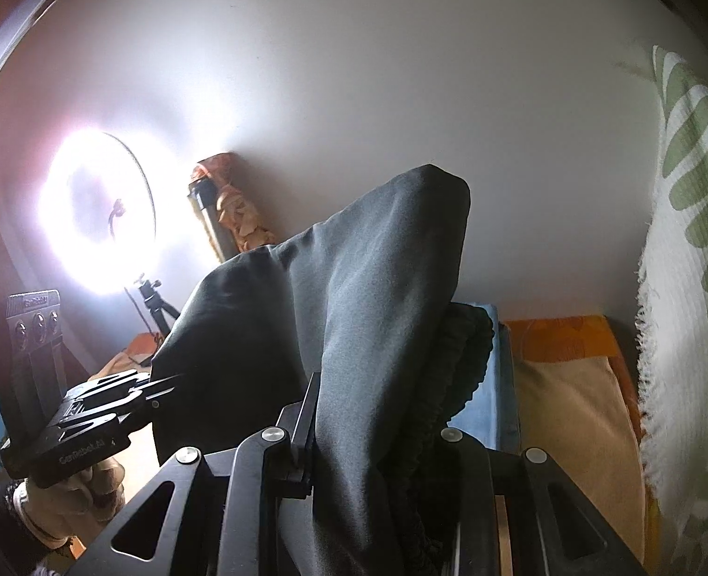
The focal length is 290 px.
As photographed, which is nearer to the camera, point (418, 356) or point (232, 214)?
point (418, 356)

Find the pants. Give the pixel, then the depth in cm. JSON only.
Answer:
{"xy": [372, 307], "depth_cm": 9.1}

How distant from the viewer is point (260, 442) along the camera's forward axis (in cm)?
7.3

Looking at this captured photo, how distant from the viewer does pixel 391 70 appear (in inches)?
9.08

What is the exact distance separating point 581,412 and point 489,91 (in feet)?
1.195

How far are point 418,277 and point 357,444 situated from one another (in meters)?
0.052

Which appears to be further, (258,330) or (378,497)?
(258,330)

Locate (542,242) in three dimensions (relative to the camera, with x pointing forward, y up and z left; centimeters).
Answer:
(30.5, 6.0, -23.9)

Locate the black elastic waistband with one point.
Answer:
(461, 354)

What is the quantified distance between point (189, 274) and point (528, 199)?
55.9 cm

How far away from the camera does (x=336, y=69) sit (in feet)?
0.788

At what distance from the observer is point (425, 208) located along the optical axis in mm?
98

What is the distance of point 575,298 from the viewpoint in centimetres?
33.7

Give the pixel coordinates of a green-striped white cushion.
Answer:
(690, 260)

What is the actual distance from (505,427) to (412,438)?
0.817 feet

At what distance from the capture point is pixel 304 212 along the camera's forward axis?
36.6 centimetres

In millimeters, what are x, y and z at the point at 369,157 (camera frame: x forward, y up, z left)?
(301, 147, -17)

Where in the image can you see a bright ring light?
(97,213)

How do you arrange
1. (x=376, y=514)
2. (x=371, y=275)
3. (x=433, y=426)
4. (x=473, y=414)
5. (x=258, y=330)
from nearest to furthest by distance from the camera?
(x=376, y=514) → (x=433, y=426) → (x=371, y=275) → (x=258, y=330) → (x=473, y=414)

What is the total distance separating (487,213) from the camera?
1.005ft

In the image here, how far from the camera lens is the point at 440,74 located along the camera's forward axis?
220 millimetres
